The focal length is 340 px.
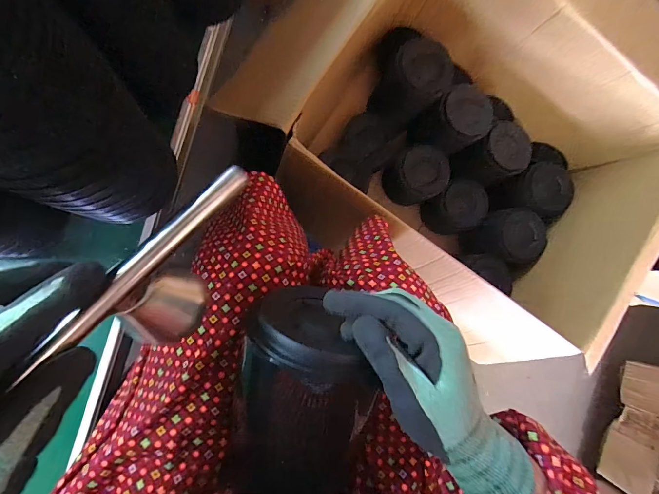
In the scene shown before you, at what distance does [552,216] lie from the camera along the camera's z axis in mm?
794

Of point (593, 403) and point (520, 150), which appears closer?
point (520, 150)

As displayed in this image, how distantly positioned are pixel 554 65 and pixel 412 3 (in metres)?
0.312

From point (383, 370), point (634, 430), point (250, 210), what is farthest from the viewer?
point (634, 430)

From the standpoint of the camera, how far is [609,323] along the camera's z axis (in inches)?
29.30

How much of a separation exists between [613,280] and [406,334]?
22.27 inches

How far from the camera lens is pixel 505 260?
0.765 m

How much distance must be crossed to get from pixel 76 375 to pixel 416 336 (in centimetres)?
20.7

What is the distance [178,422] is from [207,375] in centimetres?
4.8

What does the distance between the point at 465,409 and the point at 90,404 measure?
415mm

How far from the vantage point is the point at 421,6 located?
704mm

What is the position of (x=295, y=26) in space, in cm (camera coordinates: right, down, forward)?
(-6.1, -39.1, 60.3)

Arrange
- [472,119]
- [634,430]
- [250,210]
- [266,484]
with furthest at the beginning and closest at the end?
1. [634,430]
2. [472,119]
3. [250,210]
4. [266,484]

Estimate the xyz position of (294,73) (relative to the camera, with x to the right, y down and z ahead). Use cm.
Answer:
(-5.6, -27.8, 54.5)

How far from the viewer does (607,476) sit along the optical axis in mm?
1264

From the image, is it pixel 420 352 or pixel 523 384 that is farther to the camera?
pixel 523 384

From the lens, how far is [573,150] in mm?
762

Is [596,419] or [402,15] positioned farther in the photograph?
[596,419]

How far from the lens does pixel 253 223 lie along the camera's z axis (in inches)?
14.48

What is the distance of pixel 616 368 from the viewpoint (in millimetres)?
1342

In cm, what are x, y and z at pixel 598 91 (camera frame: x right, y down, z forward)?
(51.2, -29.5, 64.6)

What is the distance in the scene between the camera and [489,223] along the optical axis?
2.566 ft

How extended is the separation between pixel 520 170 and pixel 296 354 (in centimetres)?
74.6
